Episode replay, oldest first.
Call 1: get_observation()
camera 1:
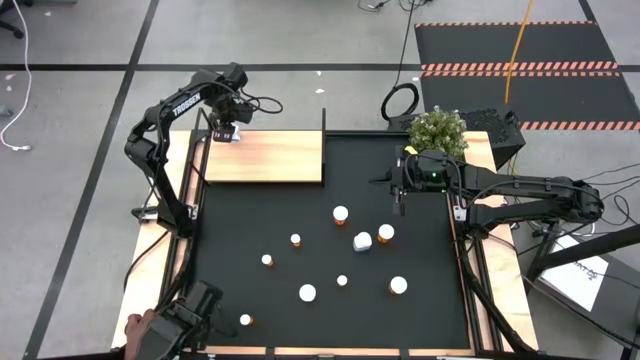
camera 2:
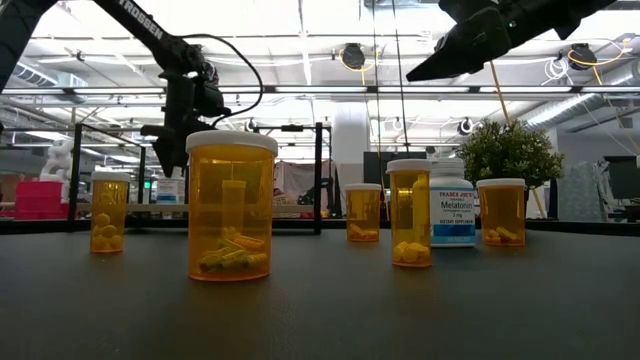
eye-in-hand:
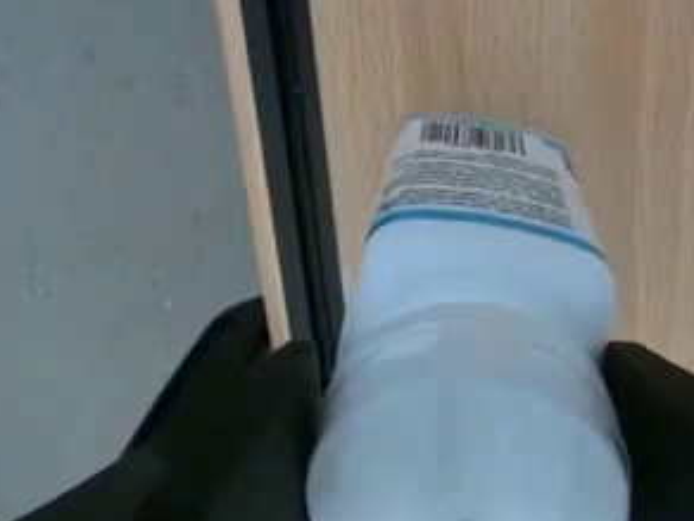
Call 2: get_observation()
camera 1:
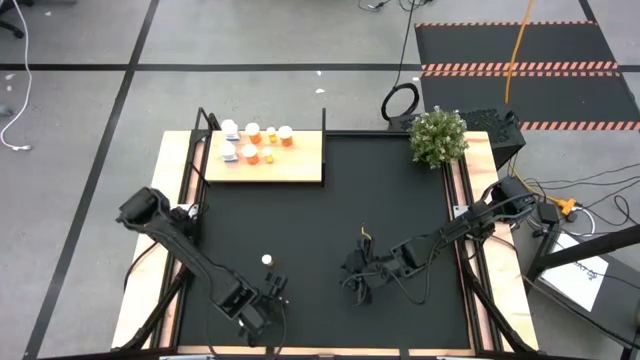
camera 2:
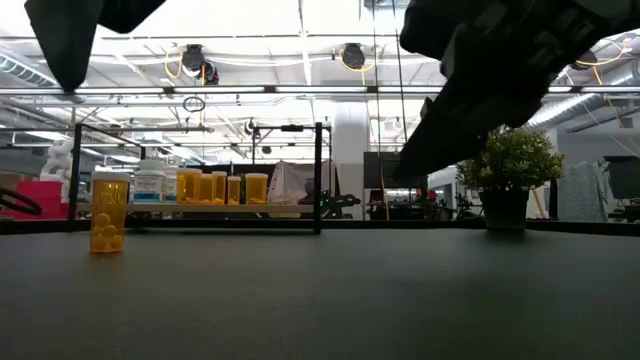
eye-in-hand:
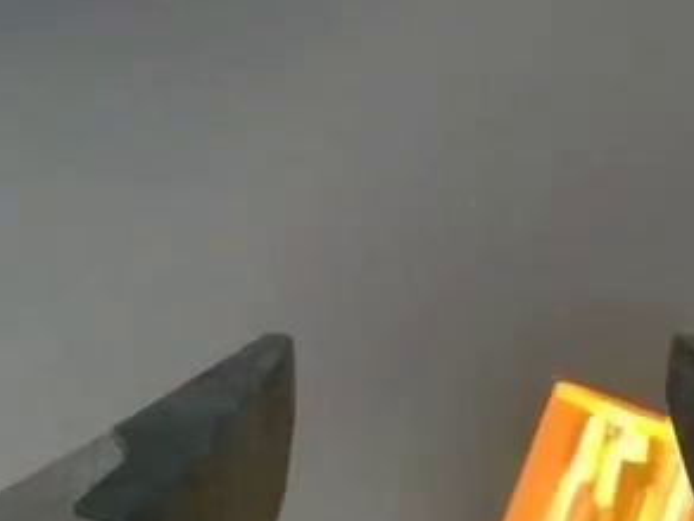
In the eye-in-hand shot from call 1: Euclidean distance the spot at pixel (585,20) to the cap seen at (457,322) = 78 mm.
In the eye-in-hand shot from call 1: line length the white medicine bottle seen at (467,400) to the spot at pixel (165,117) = 1119 mm.
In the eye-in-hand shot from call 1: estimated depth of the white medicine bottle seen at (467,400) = 85 mm.
